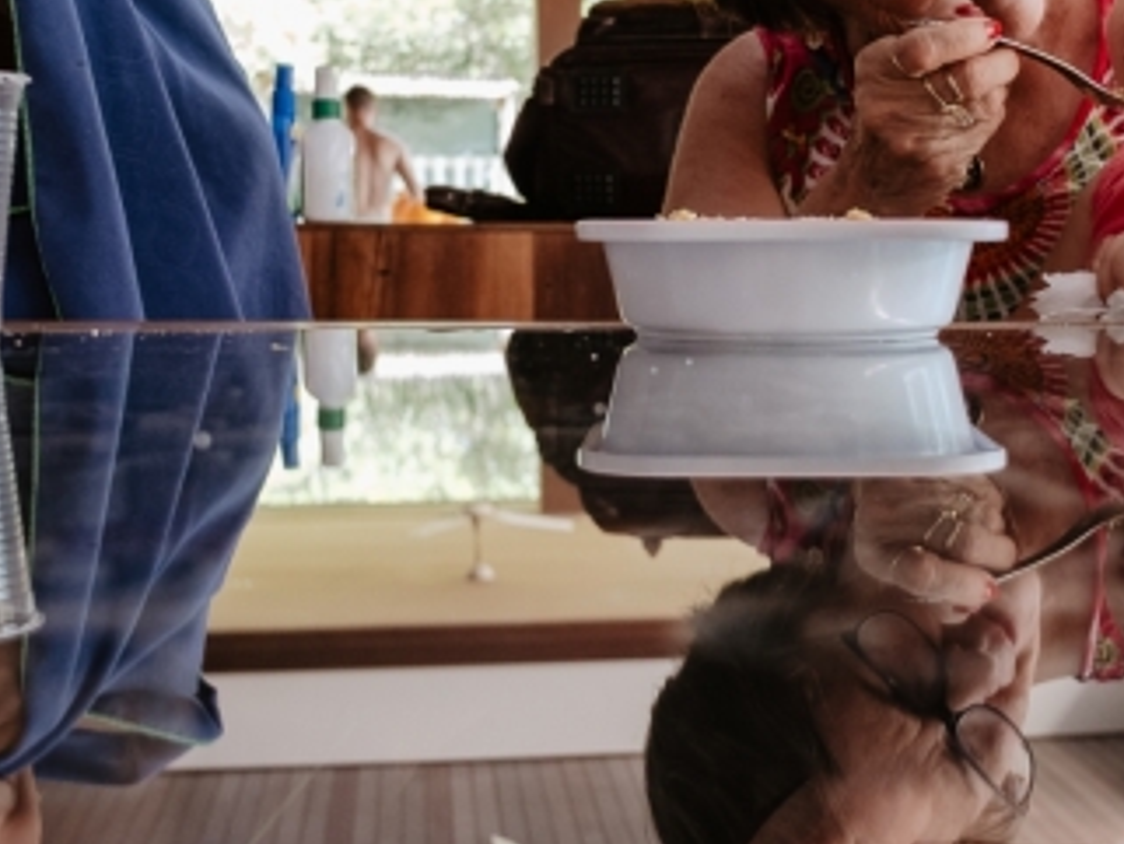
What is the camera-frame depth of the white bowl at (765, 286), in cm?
69.8
